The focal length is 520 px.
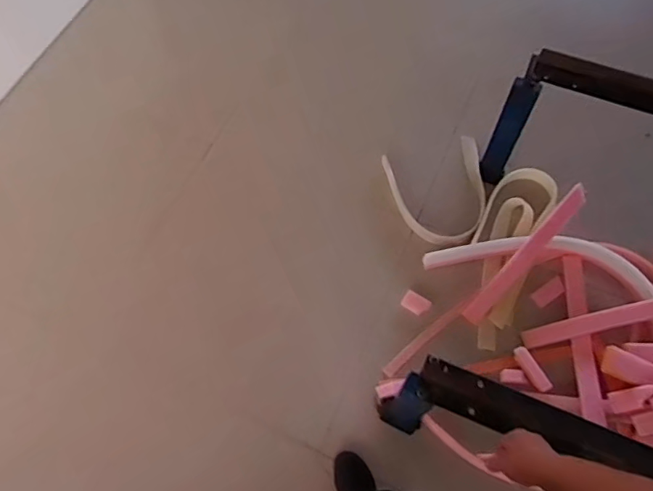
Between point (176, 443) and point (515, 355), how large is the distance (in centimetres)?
100.9

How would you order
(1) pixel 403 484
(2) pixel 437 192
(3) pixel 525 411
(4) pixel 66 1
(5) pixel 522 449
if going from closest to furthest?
(5) pixel 522 449, (3) pixel 525 411, (1) pixel 403 484, (2) pixel 437 192, (4) pixel 66 1

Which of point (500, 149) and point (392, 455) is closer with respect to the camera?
point (392, 455)

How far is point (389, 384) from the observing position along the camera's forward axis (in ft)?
4.652

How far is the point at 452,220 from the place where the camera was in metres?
1.826

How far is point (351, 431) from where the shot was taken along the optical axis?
4.906 ft

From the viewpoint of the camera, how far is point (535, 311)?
159.2 centimetres

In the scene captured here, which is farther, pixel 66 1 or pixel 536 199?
pixel 66 1

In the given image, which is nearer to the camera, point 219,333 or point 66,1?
point 219,333

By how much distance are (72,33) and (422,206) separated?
1696 millimetres

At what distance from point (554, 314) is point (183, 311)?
1.127m

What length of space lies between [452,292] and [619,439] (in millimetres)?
675

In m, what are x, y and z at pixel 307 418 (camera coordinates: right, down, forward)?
(-0.054, 0.501, 1.520)

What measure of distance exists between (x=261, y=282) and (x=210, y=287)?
0.156 m

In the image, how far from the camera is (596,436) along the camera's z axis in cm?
99.1

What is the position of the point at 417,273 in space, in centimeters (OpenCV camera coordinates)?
(28.6, 8.8, 164.2)

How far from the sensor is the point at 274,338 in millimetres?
1580

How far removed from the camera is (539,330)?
5.135ft

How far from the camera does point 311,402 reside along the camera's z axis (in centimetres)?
152.9

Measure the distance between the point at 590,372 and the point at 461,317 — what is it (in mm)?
374

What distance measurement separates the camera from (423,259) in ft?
5.429

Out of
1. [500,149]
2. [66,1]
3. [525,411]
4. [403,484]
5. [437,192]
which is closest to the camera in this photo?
[525,411]

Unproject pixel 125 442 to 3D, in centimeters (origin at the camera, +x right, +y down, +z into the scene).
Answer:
(-56.1, 54.9, 145.8)
